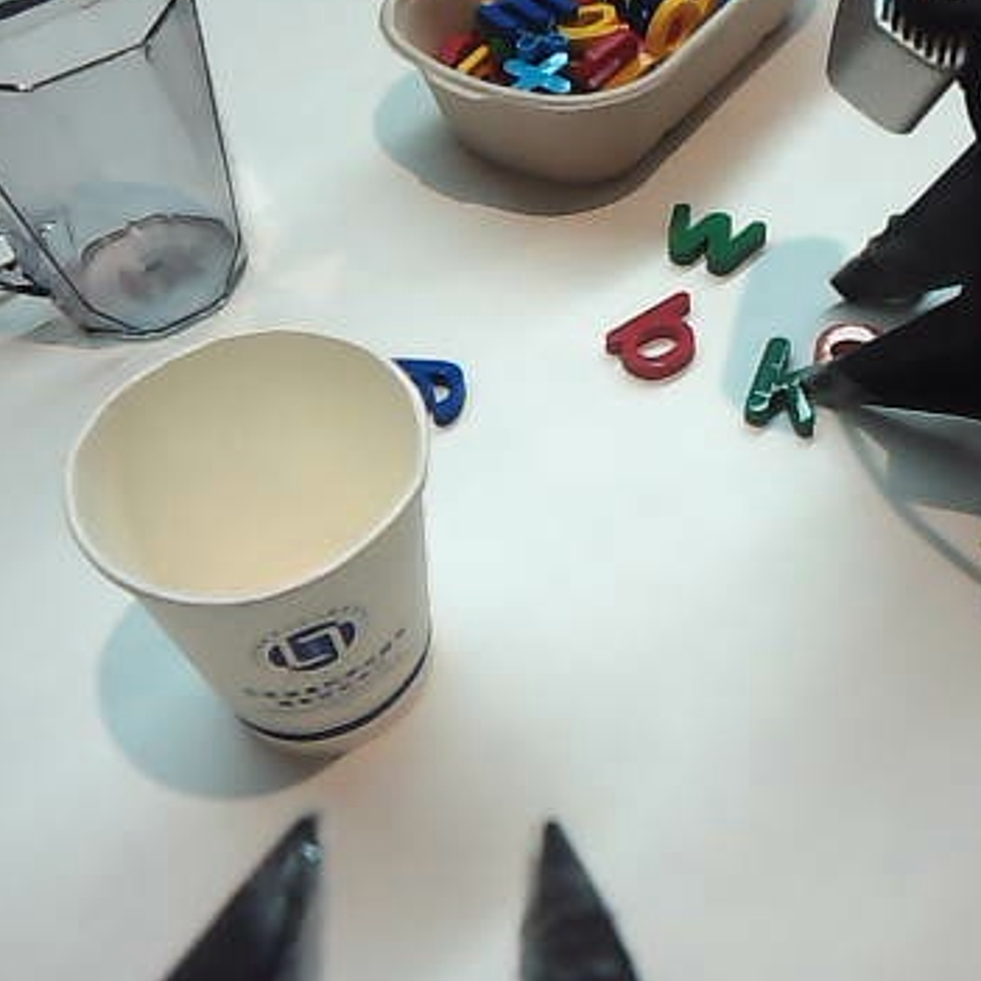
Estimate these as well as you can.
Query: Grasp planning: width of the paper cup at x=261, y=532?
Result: About 96 mm
